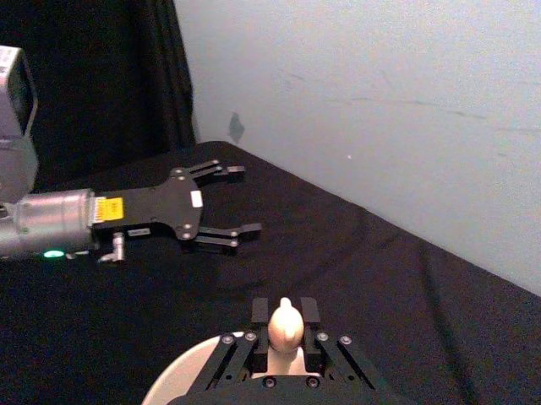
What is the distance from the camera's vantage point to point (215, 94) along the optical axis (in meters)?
0.787

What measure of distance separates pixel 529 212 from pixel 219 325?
0.348 m

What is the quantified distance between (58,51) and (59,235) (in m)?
0.647

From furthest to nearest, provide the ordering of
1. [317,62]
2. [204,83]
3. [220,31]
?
1. [204,83]
2. [220,31]
3. [317,62]

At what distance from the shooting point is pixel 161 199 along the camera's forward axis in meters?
0.313

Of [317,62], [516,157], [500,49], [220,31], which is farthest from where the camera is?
[220,31]

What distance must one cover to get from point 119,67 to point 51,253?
670 mm

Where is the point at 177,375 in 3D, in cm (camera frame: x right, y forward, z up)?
(-6.6, 23.8, -12.4)

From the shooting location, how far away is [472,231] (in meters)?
0.402

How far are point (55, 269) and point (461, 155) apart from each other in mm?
534

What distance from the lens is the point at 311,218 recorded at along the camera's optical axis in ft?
1.684

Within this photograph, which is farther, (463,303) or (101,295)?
(101,295)

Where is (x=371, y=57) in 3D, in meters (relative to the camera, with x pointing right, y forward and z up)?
(0.134, 0.431, 0.189)

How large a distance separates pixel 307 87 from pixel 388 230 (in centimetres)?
26.3

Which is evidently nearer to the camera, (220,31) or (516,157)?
(516,157)

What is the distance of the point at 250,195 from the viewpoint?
0.589 meters

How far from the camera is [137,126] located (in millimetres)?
885

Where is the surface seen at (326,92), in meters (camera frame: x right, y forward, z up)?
(0.090, 0.513, 0.171)

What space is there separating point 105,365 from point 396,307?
11.81 inches

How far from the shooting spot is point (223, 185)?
0.631 meters

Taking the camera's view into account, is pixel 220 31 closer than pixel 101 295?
No

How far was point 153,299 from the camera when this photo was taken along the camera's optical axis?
15.37 inches

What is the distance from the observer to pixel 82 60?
75.7 centimetres
